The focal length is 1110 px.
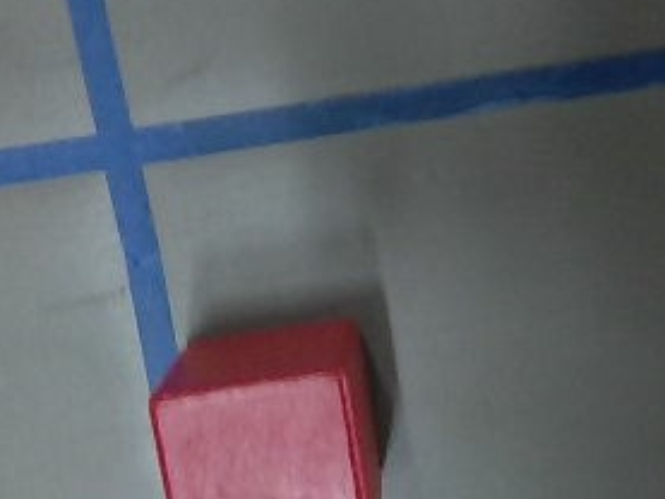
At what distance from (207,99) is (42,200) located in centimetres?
5.3

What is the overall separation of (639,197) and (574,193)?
0.017 m

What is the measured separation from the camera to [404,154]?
0.976ft

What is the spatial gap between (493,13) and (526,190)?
0.047 meters

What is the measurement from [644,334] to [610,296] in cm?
1.4

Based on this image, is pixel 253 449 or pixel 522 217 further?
pixel 522 217

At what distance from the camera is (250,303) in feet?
1.011

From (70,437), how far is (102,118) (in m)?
0.091

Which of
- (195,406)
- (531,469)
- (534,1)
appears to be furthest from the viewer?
(531,469)

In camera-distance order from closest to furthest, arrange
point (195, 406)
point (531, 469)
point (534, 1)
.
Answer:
point (195, 406), point (534, 1), point (531, 469)

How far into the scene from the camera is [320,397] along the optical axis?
0.261 meters

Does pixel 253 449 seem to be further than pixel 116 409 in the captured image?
No

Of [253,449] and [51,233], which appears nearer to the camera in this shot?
[253,449]

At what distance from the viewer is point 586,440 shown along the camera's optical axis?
1.012ft

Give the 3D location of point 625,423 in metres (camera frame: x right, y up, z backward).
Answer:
(0.082, -0.049, -0.307)

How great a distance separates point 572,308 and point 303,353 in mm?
77

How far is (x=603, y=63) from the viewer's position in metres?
0.290

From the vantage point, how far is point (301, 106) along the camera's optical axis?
11.70 inches

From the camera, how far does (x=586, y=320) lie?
30.2 centimetres

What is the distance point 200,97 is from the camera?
0.298 m

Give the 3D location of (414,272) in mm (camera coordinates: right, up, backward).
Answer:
(22, -6, -303)

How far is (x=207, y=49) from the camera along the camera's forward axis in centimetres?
29.6

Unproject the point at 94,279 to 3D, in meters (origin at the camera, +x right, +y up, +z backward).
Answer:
(-0.065, -0.008, -0.309)
